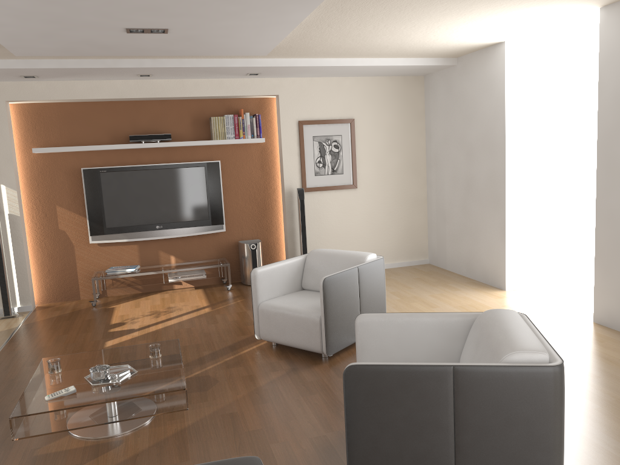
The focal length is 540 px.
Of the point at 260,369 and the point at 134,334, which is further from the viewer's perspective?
the point at 134,334

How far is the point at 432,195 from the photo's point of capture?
7.12m

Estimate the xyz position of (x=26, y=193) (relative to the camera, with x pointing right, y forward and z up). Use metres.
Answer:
(-3.23, 6.12, 0.45)

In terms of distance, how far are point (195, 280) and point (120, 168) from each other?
1630mm

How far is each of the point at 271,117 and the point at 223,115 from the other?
611 mm

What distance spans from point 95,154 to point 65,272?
1437 millimetres

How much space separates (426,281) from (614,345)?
8.24 ft

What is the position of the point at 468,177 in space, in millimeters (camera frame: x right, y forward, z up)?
(1854, 6262, 639)

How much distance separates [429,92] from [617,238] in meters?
3.36

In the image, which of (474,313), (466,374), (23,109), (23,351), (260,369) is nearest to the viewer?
(466,374)

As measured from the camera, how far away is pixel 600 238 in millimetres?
4475

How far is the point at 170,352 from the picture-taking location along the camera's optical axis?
3593 mm

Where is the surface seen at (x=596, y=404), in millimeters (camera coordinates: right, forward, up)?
(1704, 3192, -1021)

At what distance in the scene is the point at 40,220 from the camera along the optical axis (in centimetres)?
619

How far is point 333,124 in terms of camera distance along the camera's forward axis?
6.77 m

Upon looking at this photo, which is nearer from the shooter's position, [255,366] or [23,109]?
[255,366]

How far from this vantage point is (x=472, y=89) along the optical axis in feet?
19.8

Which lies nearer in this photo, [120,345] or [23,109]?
[120,345]

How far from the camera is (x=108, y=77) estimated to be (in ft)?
19.0

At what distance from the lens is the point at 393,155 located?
706cm

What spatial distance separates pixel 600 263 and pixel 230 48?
12.0ft

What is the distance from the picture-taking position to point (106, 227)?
20.7 feet

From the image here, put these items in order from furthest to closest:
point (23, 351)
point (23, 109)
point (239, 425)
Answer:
point (23, 109) → point (23, 351) → point (239, 425)
